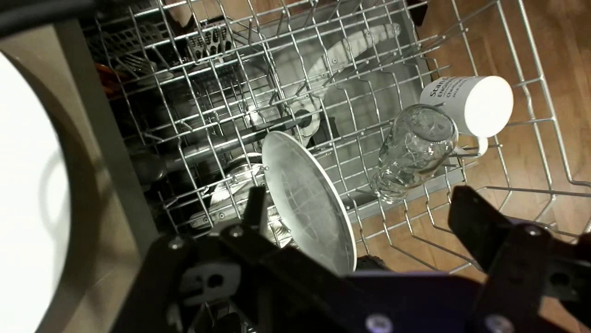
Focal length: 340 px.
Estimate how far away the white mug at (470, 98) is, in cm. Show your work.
Real span: about 10.5 cm
Endpoints: (447, 77), (503, 127)
Span in the image = sqrt((503 - 447)^2 + (127 - 77)^2) = 75 px
Depth = focal length * real span / span in the image = 340 * 10.5 / 75 = 47.6 cm
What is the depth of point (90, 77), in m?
0.203
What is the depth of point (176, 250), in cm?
10.3
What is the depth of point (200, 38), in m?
0.502
